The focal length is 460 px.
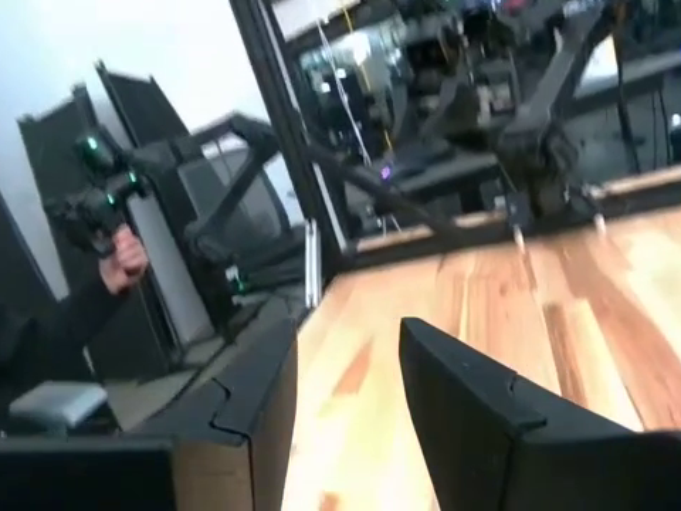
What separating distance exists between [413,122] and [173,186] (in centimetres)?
221.2

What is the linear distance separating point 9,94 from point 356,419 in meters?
3.162

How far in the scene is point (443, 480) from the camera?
82mm

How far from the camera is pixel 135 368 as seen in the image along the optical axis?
3001mm

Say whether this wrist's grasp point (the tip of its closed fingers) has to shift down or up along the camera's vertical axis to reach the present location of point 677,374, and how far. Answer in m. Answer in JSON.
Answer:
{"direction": "down", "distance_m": 0.072}

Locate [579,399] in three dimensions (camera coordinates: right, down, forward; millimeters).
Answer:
(187, 113, 372)

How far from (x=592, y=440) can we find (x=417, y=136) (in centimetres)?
53.4

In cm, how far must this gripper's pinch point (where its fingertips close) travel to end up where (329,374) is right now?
43.7

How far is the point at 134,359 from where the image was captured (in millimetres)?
2978

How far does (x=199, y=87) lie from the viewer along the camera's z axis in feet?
9.620

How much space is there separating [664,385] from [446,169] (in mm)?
882

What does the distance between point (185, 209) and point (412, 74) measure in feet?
7.179

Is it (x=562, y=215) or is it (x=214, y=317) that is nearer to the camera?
(x=562, y=215)

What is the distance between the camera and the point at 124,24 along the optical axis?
2724 millimetres

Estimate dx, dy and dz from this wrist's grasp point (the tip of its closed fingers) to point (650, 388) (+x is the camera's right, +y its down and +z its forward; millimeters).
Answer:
(230, 81, 252)

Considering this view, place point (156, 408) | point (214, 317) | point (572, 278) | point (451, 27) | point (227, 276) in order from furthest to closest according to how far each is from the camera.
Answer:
point (214, 317)
point (156, 408)
point (227, 276)
point (572, 278)
point (451, 27)

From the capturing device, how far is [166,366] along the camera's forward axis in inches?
117.82

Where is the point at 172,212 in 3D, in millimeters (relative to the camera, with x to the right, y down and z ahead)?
(-958, -245, 2564)

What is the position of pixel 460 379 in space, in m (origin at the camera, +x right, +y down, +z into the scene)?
(0.019, 0.020, 0.075)

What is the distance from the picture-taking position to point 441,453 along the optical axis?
82mm

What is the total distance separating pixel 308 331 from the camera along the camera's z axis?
0.664 metres

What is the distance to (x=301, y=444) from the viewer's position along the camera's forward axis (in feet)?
1.385

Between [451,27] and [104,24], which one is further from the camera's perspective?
[104,24]

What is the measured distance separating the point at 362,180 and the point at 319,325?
261 millimetres

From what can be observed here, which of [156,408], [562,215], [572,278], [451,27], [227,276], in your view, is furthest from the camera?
[156,408]

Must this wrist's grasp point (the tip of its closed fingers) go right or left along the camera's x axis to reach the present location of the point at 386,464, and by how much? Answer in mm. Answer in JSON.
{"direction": "right", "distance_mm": 33}
